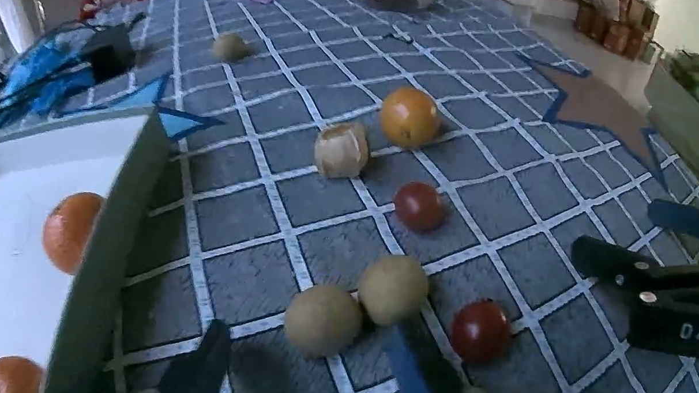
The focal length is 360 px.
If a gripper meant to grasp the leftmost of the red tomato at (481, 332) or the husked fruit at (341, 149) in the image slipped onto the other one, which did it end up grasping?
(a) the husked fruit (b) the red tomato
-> b
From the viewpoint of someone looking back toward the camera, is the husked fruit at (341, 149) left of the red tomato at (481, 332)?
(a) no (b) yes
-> a
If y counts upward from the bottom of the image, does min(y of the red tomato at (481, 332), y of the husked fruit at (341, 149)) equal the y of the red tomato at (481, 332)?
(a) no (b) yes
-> b
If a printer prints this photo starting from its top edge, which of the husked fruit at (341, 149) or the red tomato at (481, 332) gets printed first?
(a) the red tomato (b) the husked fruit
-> b
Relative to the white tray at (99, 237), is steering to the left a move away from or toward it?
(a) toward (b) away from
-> a
